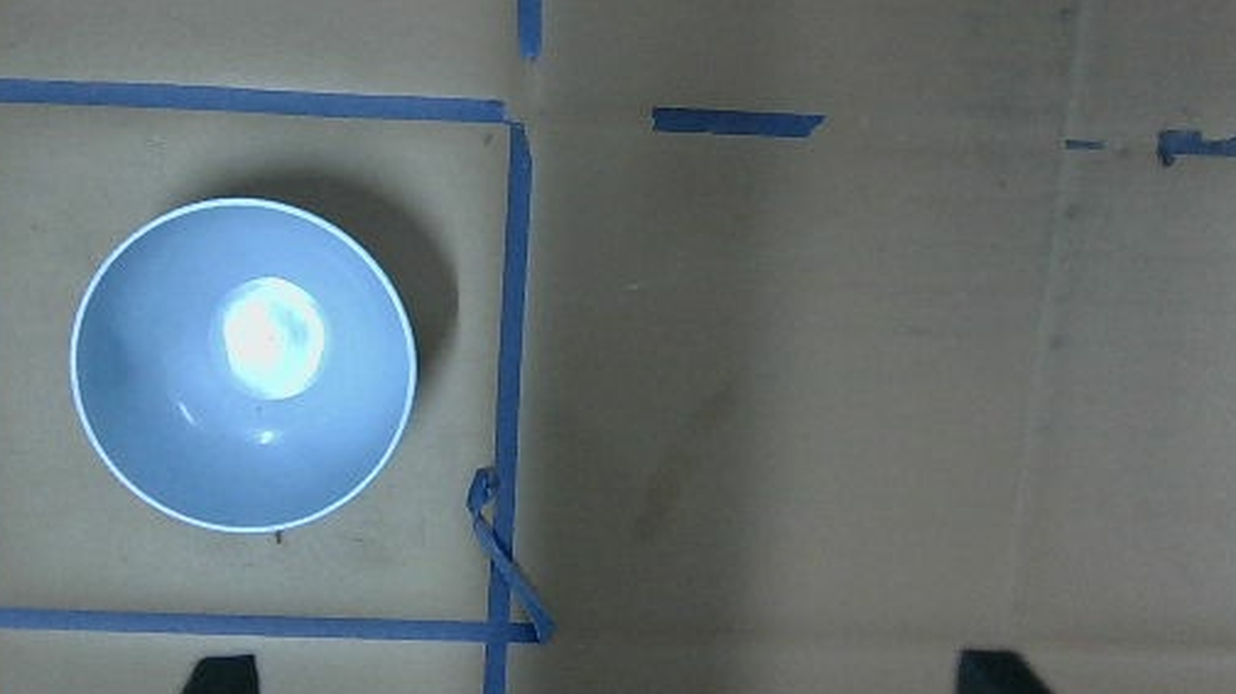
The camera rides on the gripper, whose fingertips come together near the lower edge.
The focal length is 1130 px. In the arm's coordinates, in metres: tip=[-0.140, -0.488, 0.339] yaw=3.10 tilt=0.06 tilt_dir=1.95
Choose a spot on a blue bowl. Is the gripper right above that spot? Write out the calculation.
Blue bowl: pixel (244, 364)
Going straight down, the gripper lands at: (536, 265)
Gap right in the image ≈ -0.128 m
Gap up in the image ≈ -0.041 m
Image right, in the arm's axes = (cos(yaw), sin(yaw)) = (cos(3.10), sin(3.10)) = (-0.999, 0.042)
Image up, in the arm's axes = (-sin(yaw), cos(yaw)) = (-0.042, -0.999)
Move = gap right * image right + gap up * image up = -0.128 * (-0.999, 0.042) + (-0.041) * (-0.042, -0.999) = (0.130, 0.036) m
New position = tip + move = (-0.140, -0.488) + (0.130, 0.036) = (-0.010, -0.452) m
Distance to move = sqrt(0.130^2 + 0.036^2) = 0.135 m
Lined up (within 0.02 m)? 0.135 >= 0.02, so no
